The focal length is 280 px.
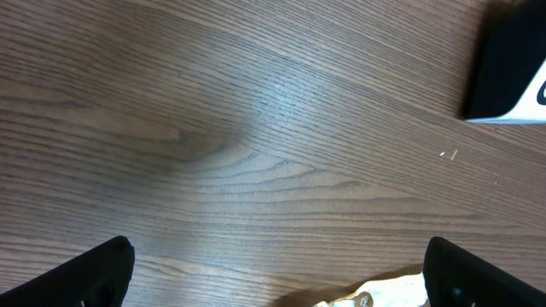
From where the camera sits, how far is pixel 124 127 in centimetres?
22.9

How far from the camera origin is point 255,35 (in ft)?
0.776

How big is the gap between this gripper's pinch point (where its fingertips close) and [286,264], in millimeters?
220

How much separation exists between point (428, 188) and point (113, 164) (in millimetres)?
329

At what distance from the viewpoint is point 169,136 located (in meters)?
0.239

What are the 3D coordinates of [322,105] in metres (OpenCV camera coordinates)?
(0.047, -0.047, 0.266)

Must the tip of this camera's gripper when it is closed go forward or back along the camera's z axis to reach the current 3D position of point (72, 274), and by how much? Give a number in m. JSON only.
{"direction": "back", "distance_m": 0.029}

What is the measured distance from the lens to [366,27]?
0.258 metres

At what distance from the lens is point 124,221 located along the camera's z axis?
24.6 centimetres

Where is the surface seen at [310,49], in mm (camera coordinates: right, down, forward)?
(33, -95, 250)

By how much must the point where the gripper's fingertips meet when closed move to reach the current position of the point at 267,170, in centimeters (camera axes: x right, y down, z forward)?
(-0.5, -1.8, 17.2)

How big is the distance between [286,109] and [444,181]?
0.213m

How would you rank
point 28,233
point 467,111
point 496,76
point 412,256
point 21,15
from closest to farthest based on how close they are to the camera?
point 21,15 < point 28,233 < point 496,76 < point 467,111 < point 412,256

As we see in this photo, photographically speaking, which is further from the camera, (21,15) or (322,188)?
(322,188)

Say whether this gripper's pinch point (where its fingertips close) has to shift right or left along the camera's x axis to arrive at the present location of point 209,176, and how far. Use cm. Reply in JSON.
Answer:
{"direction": "left", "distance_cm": 5.8}

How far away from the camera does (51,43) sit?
0.204 meters

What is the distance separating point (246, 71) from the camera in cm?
24.2

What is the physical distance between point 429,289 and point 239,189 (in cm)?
19.4

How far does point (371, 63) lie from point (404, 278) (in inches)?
10.39

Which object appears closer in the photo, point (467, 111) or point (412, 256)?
point (467, 111)

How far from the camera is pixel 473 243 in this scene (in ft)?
1.181

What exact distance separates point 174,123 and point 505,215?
16.72 inches

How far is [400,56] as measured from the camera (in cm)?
27.3

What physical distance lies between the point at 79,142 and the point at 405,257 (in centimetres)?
36.5

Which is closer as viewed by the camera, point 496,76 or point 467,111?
point 496,76

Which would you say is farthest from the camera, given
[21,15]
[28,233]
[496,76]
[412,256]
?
[412,256]

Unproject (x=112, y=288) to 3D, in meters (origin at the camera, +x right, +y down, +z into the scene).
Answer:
(-0.049, 0.041, 0.083)
